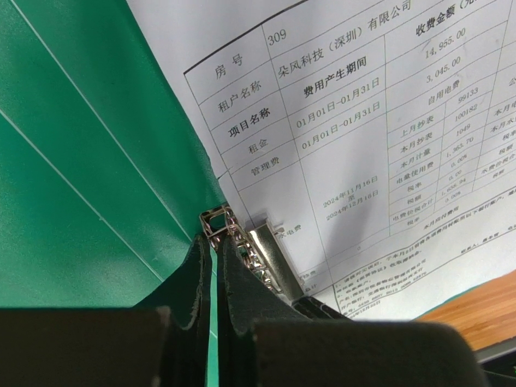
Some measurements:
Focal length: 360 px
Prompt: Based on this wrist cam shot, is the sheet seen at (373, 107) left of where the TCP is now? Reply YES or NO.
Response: NO

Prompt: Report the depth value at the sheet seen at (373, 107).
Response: It's about 0.131 meters away.

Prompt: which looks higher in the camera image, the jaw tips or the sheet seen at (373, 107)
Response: The sheet seen at (373, 107) is higher in the camera image.

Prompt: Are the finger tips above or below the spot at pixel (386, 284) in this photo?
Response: The finger tips appear above the spot at pixel (386, 284) in the photo.

